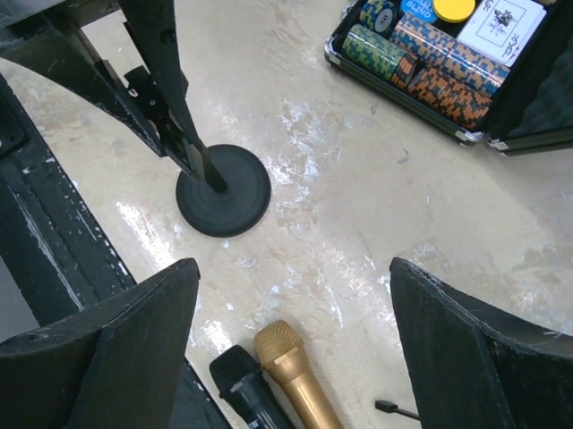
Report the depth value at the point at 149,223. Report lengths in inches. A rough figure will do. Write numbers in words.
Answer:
eighteen inches
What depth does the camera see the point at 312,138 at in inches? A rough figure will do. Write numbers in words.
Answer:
eighteen inches
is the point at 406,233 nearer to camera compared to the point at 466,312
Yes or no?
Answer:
no
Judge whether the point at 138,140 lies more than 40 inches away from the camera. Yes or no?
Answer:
no
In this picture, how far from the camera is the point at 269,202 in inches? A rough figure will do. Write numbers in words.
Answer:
eighteen inches
